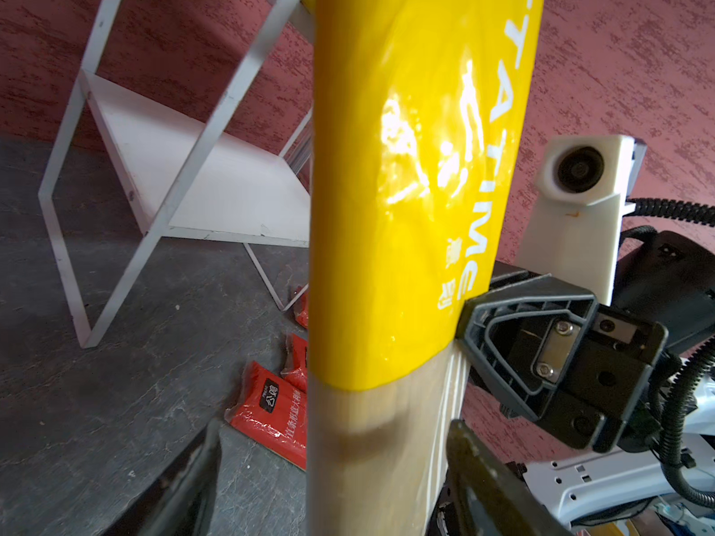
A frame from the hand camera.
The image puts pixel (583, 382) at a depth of 156 mm.
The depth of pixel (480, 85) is 86 mm.
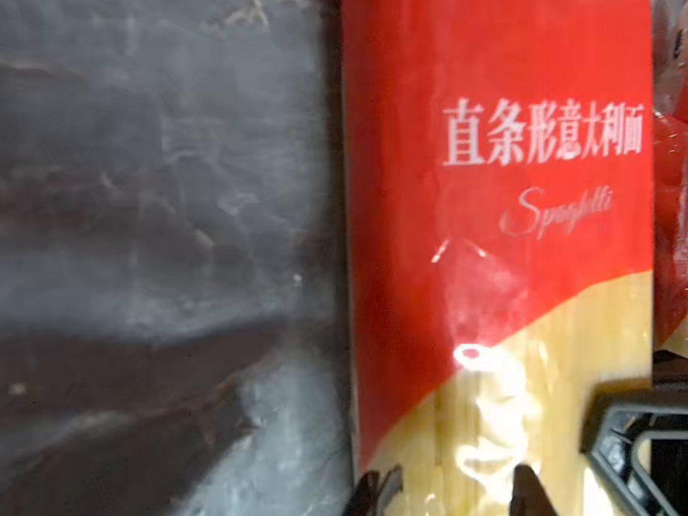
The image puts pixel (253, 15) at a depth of 97 mm.
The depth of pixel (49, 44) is 80 mm.
